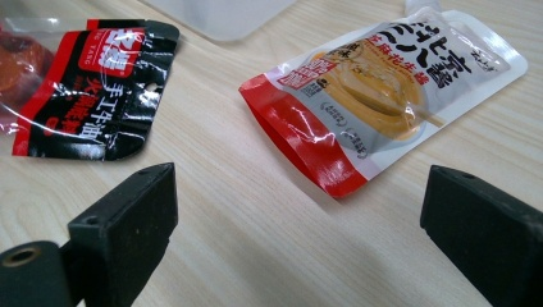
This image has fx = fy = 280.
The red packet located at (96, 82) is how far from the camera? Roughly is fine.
roughly 0.18 m
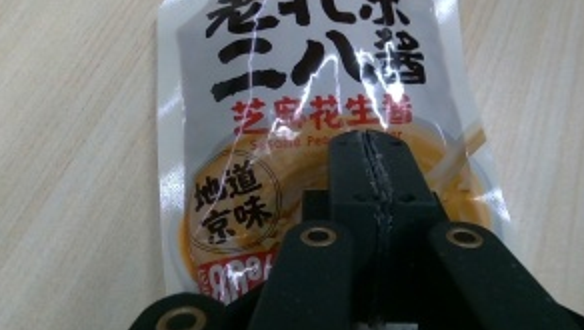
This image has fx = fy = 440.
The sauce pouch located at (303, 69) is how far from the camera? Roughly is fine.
roughly 0.11 m
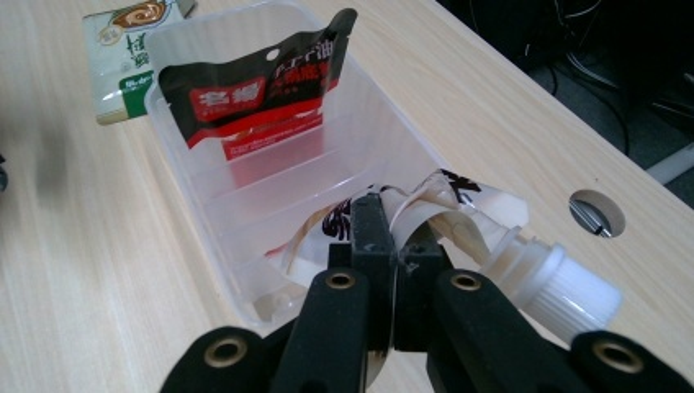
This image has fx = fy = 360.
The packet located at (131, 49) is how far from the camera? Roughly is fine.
roughly 0.38 m
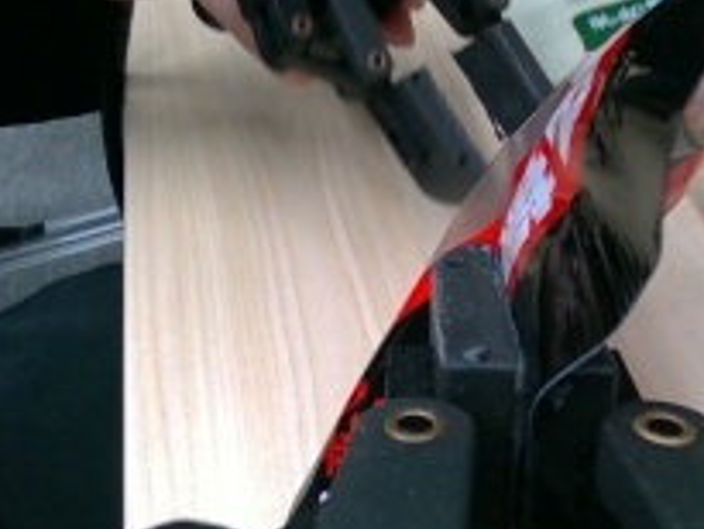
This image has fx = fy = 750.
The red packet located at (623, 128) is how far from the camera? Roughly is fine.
roughly 0.08 m
